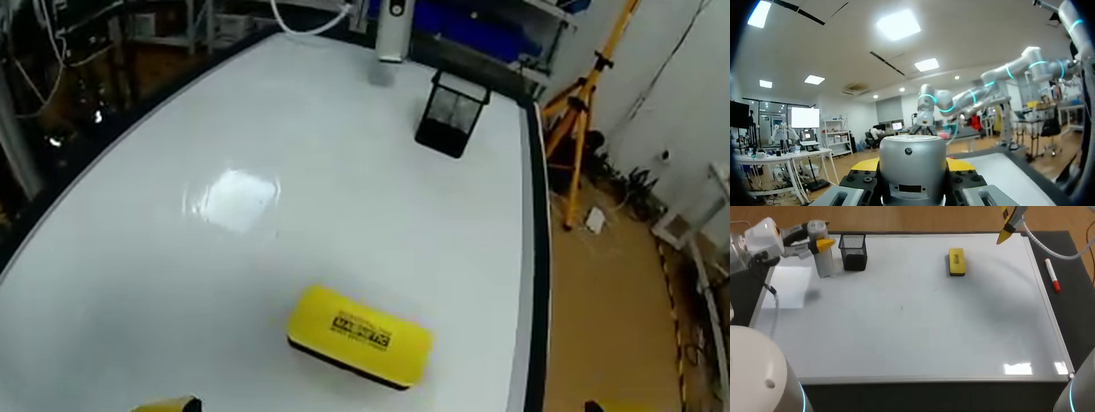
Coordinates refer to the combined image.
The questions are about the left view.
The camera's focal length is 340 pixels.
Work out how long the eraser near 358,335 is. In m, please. Best guess, 0.112 m.
